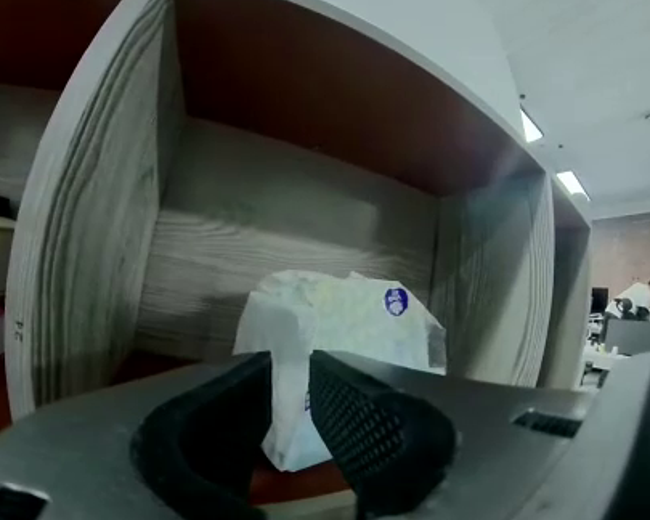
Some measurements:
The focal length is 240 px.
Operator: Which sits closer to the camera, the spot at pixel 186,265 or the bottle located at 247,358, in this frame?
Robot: bottle not visible
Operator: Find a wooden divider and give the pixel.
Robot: 92,217
